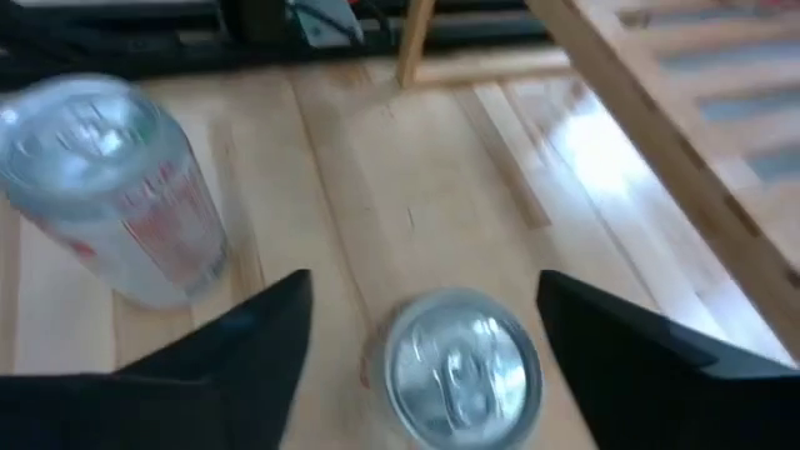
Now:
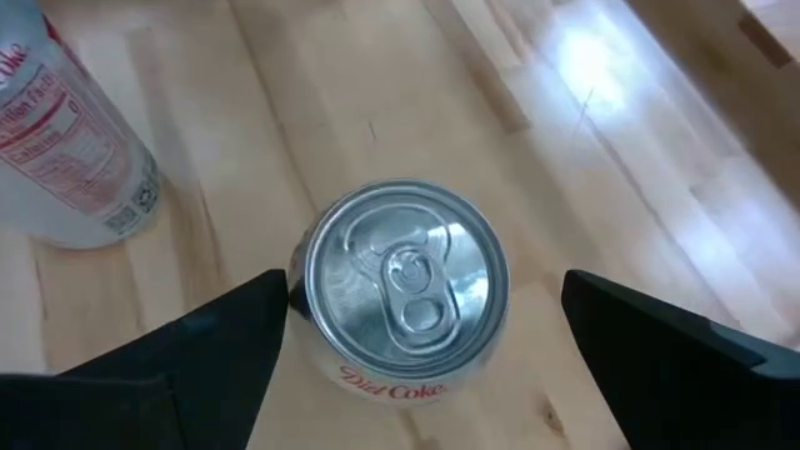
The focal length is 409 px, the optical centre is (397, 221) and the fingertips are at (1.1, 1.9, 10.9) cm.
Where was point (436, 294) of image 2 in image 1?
[485, 388]
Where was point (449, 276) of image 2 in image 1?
[494, 371]
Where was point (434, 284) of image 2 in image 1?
[483, 381]
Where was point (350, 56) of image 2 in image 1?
[395, 150]
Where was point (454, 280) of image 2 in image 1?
[497, 374]
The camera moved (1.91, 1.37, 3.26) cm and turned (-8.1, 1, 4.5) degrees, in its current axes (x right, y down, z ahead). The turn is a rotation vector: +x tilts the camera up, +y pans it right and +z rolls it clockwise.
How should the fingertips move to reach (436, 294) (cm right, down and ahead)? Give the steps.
Same point in image 1: (485, 388)
Lens distortion: small
Without the rotation = (485, 388) rotated by (8.1, -1, -4.5) degrees = (484, 317)
Disparity in x = 484 - 436 = 48 px
Pixels from centre = 484 - 397 = 87 px
Depth = (focal length * move right - pixels from centre * move ahead) / disparity = (409 * 1.91 - 87 * 3.26) / 48 = (781.19 - 283.62) / 48 = 497.57 / 48 = 10.4 cm
Right of the camera = (x - centre x) * depth / focal length = (436 - 397) * 10.4 / 409 = 1.0 cm
Down from the camera = (y - centre y) * depth / focal length = (294 - 221) * 10.4 / 409 = 1.9 cm
From the fingertips = (right, down, depth) - fingertips = (1.0, 1.9, 10.4) - (1.1, 1.9, 10.9) = (-0.1, 0.0, -0.5) cm
Between the fingers? yes
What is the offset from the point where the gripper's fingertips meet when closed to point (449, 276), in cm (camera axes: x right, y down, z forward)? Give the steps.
Same point in image 1: (494, 371)
Lens distortion: small
Without the rotation = (494, 371) rotated by (8.1, -1, -4.5) degrees = (492, 301)
Disparity in x = 492 - 449 = 43 px
Pixels from centre = 492 - 397 = 95 px
Depth = (focal length * move right - pixels from centre * move ahead) / disparity = (409 * 1.91 - 95 * 3.26) / 43 = (781.19 - 309.7) / 43 = 471.49 / 43 = 11.0 cm
Right of the camera = (x - centre x) * depth / focal length = (449 - 397) * 11.0 / 409 = 1.4 cm
Down from the camera = (y - centre y) * depth / focal length = (276 - 221) * 11.0 / 409 = 1.5 cm
From the fingertips = (right, down, depth) - fingertips = (1.4, 1.5, 11.0) - (1.1, 1.9, 10.9) = (0.3, -0.4, 0.1) cm
Between the fingers? yes
